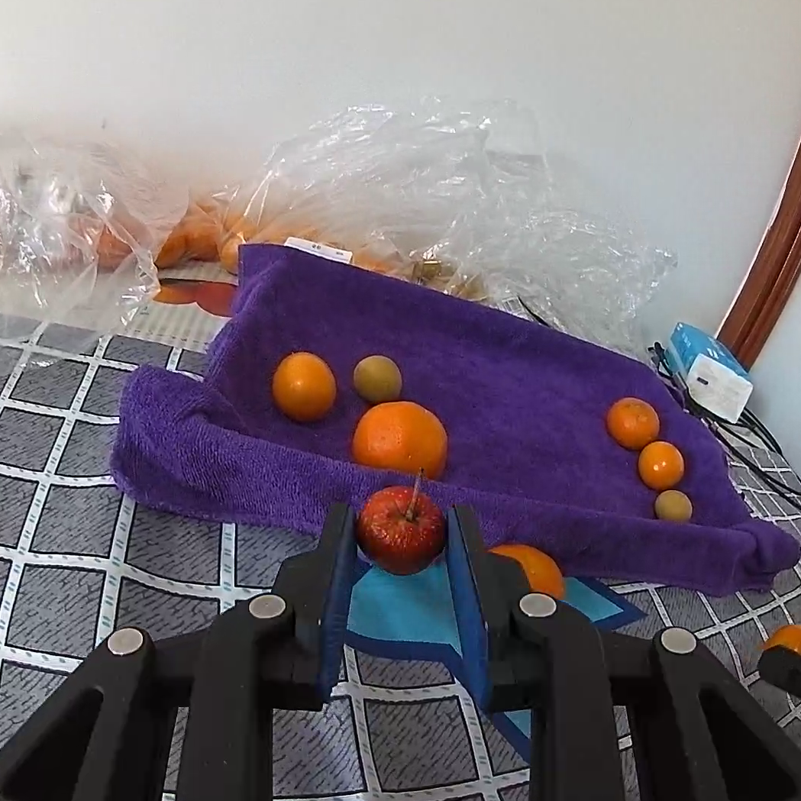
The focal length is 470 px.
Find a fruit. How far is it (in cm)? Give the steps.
Position in the image: (405, 437)
Opposite edges: (356, 427), (447, 445)
Size in the image = sqrt((447 - 356)^2 + (445 - 427)^2) = 93 px
Actual size: about 3.9 cm
Distance = focal length * actual size / size in the image = 470 * 3.9 / 93 = 19.7 cm
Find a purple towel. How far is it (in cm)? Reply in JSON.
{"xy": [523, 395], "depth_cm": 33.1}
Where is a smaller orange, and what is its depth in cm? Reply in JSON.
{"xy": [659, 465], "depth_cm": 27.8}
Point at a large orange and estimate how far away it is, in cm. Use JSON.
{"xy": [634, 423], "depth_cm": 30.8}
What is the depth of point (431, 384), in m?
0.301
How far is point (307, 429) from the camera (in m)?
0.227
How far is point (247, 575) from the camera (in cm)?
15.9
